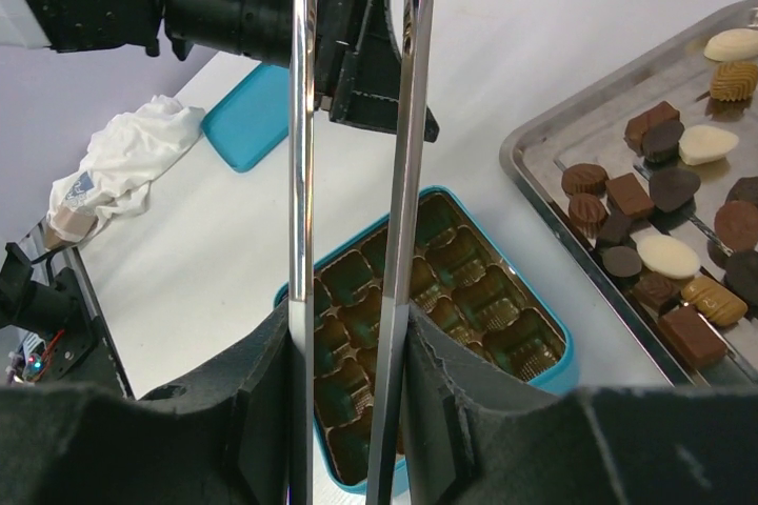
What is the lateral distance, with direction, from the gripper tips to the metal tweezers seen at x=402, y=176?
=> 14 millimetres right
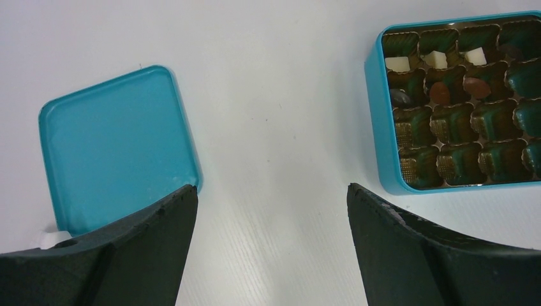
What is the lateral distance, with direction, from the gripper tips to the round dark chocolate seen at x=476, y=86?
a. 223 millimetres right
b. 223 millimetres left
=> a
